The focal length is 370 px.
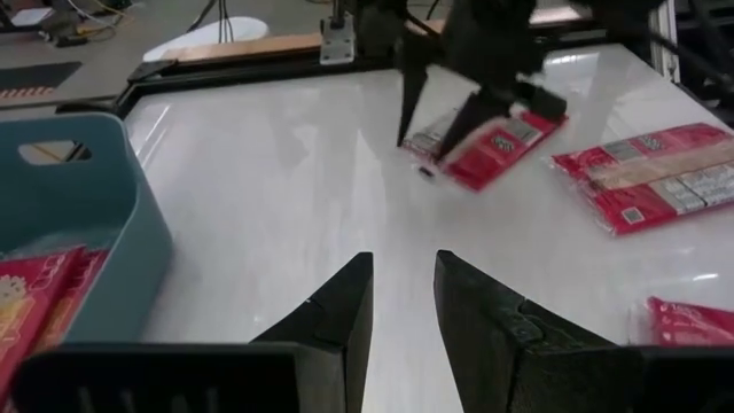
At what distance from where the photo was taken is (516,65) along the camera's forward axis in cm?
24.8

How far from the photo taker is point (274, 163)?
41.7 centimetres

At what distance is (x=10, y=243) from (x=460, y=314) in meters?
0.43

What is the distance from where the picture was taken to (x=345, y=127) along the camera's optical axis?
451mm

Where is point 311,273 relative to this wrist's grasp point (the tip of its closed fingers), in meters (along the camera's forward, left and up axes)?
(0.202, 0.059, -0.034)

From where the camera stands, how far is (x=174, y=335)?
11.16 inches

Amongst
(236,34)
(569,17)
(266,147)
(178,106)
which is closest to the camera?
(266,147)

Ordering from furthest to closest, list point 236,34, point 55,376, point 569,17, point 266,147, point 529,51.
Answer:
point 236,34
point 569,17
point 266,147
point 529,51
point 55,376

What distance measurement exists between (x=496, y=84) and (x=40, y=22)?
14.601ft

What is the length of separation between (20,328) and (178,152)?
24.7cm

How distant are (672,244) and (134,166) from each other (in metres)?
0.43

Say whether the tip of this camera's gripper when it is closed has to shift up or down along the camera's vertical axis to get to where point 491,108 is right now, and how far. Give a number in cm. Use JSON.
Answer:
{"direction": "up", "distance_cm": 10.3}

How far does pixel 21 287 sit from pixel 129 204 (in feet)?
0.31

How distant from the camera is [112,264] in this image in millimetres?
243

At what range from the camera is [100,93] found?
7.967 feet

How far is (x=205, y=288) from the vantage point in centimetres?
31.1

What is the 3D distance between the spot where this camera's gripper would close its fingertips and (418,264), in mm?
203

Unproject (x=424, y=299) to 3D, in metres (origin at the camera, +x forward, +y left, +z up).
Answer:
(0.286, -0.042, -0.069)

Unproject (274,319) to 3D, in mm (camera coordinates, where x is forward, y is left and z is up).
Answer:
(286, 73, -84)

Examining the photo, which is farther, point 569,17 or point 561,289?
point 569,17

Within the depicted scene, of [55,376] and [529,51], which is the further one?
[529,51]

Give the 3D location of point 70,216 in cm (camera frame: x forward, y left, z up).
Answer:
(33.9, 27.6, -0.5)

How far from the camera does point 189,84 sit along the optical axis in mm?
551

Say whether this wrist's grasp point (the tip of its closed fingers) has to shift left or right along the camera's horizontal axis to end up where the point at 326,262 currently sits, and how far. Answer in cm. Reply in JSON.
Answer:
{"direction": "left", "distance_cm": 4.8}

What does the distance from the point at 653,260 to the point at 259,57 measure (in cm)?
56.7

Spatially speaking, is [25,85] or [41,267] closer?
[41,267]

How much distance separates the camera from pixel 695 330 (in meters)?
0.23
